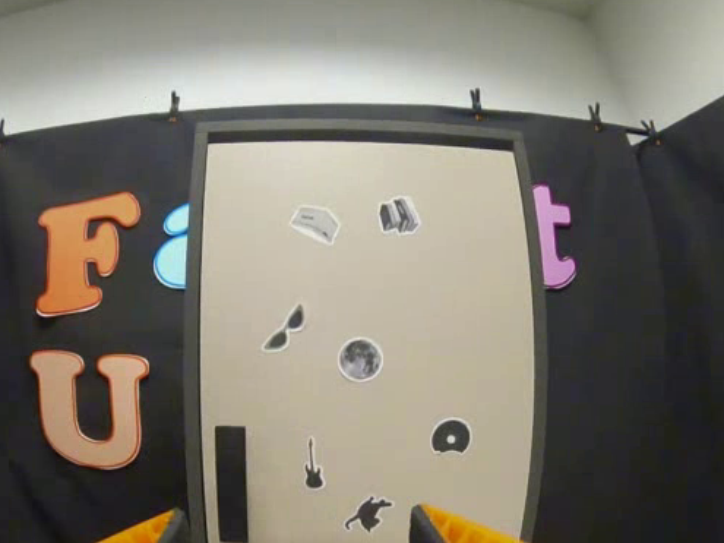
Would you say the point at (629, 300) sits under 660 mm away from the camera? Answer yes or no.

no

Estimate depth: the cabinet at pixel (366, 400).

437 mm

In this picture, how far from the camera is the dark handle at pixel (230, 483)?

378 mm

